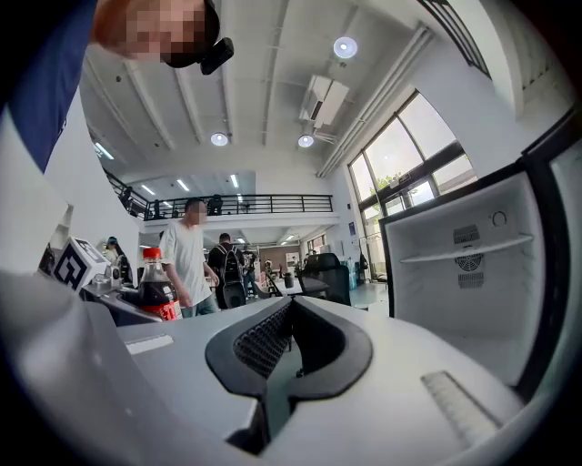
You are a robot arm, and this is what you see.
Relative to the camera, point x=369, y=244 sits at a depth of 4.19 m.
Point x=311, y=168 is more remote from the camera than point x=391, y=167 by 2.56 m.
The estimated depth of point x=333, y=139 from the camera is 4.48 m.
